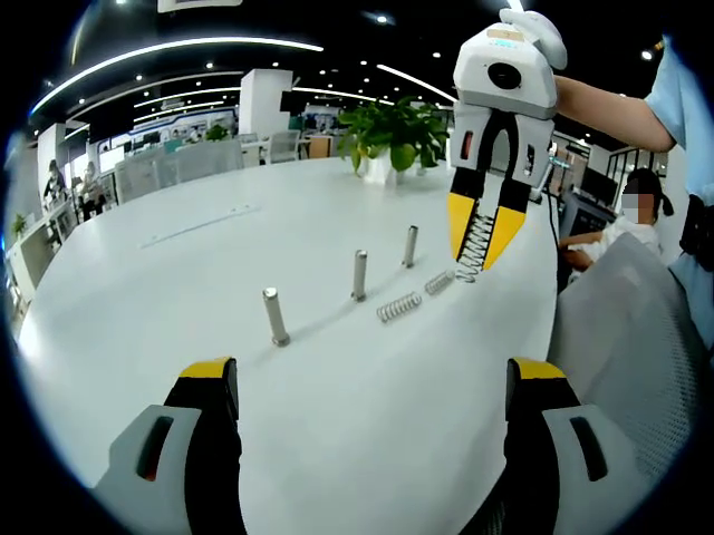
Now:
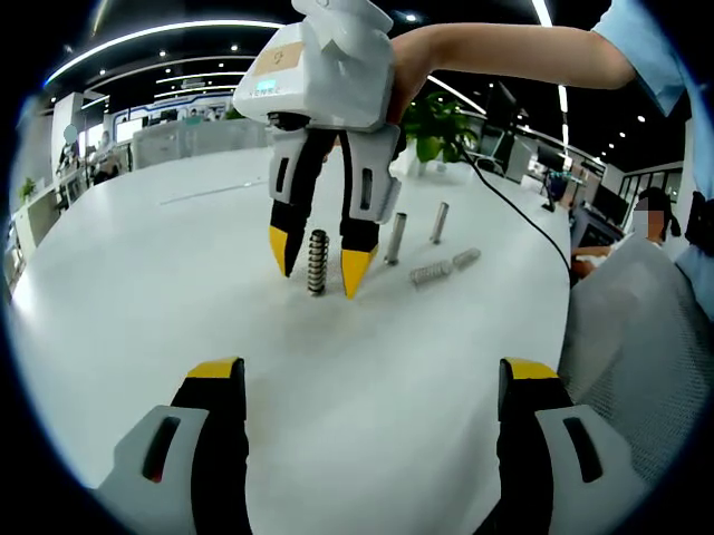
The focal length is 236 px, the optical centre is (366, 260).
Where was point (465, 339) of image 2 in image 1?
[433, 376]
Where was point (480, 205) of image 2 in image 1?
hidden
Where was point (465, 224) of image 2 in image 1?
[444, 237]
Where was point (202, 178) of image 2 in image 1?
[181, 212]
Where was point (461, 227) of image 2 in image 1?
[438, 242]
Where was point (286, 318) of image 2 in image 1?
[256, 368]
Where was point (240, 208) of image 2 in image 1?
[215, 247]
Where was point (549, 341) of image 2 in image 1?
hidden
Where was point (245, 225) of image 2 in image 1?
[219, 267]
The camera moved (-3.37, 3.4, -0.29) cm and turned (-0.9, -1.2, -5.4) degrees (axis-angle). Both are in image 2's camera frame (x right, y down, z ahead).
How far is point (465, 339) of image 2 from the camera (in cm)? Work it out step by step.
Match in image 1: (433, 376)
Lens distortion: too large to triangulate
Depth by eye ≈ 18.2 cm
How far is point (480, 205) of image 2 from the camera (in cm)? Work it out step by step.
Match in image 1: hidden, so can't triangulate
Depth by eye ≈ 58.1 cm
